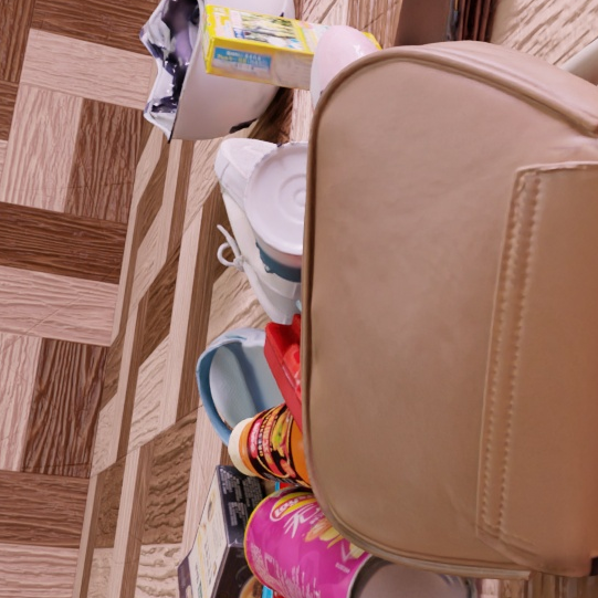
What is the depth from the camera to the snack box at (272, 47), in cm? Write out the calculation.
Opposite edges: (203, 29), (316, 49)
Actual size across the view: about 8.8 cm
Size in the image = sqrt((316 - 203)^2 + (49 - 29)^2) = 115 px
Focal length: about 1010 px
Distance from the camera = focal length * actual size / size in the image = 1010 * 8.8 / 115 = 77.3 cm
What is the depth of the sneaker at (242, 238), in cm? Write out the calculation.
Opposite edges: (237, 136), (271, 321)
Actual size across the view: about 16.5 cm
Size in the image = sqrt((271 - 237)^2 + (321 - 136)^2) = 188 px
Distance from the camera = focal length * actual size / size in the image = 1010 * 16.5 / 188 = 88.6 cm
